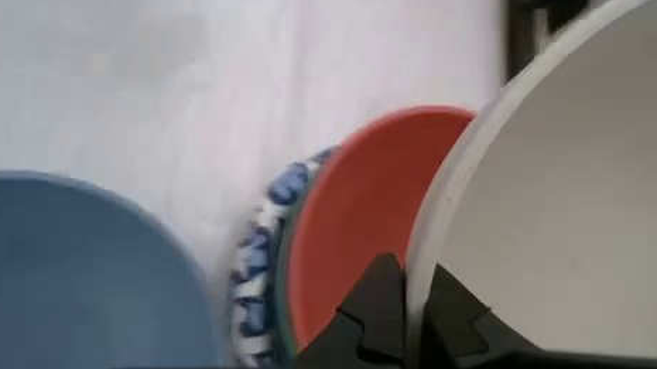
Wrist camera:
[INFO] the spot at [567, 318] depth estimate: 124 mm
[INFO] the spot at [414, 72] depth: 361 mm
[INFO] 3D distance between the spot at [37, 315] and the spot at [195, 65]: 166 mm
